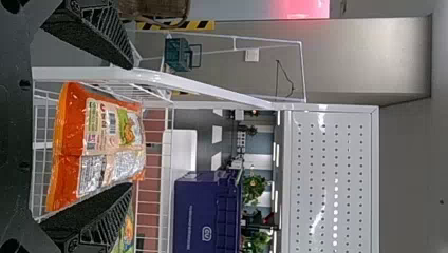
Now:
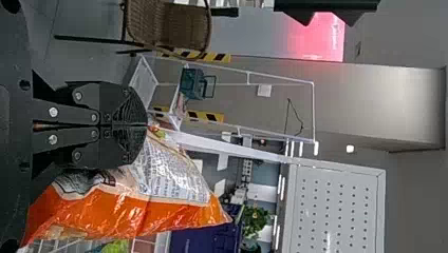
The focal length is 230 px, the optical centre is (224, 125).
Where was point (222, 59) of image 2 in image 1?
[205, 26]
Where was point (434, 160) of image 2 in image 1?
[421, 109]
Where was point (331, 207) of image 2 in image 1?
[327, 148]
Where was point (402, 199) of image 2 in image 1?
[391, 150]
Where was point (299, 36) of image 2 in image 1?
out of view
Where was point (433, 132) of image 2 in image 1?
[420, 82]
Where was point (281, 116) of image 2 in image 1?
[271, 80]
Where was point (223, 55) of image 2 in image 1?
[206, 22]
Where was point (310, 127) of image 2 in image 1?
[300, 88]
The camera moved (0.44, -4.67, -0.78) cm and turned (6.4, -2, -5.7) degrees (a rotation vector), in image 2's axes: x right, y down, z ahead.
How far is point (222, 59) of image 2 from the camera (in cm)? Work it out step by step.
Match in image 1: (205, 26)
Lens distortion: small
Without the rotation = (205, 26) rotated by (-6.4, 2, 5.7) degrees = (222, 54)
Shift in y = 54 - 59 = -5 px, too small to triangulate
Depth by eye ≈ 231.1 cm
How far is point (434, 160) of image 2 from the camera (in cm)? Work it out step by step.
Match in image 1: (421, 109)
Lens distortion: small
Without the rotation = (421, 109) rotated by (-6.4, 2, 5.7) degrees = (435, 155)
Shift in y = 155 - 160 = -5 px, too small to triangulate
Depth by eye ≈ 196.5 cm
